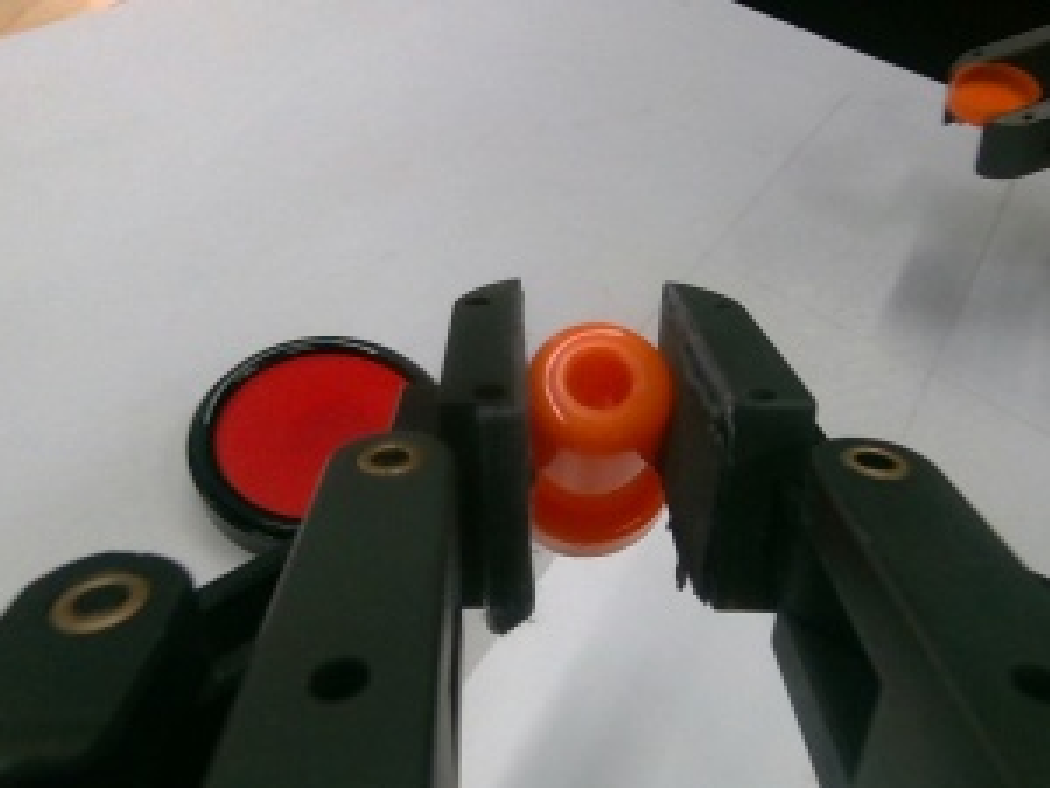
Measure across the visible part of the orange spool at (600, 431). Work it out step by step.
True span ≈ 3.2 cm
Endpoints: (600, 323), (600, 551)
Span in pixels = 551 - 323 = 228 px
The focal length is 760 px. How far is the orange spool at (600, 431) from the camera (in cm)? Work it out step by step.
Depth = focal length · true span / span in pixels = 760 · 3.2 / 228 = 10.7 cm
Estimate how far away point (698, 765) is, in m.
0.171
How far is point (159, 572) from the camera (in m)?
0.063
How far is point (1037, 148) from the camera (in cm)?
24.0
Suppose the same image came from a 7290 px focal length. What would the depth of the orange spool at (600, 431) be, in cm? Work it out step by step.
Depth = focal length · true span / span in pixels = 7290 · 3.2 / 228 = 102.3 cm
